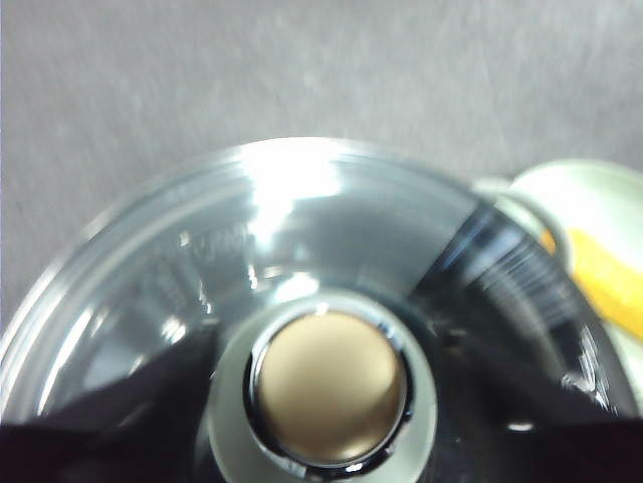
In the tool frame, the up-or-down offset from the tool line to the knob at (327, 386) is 0.9cm down.
The knob at (327, 386) lies at roughly 12.5cm from the camera.
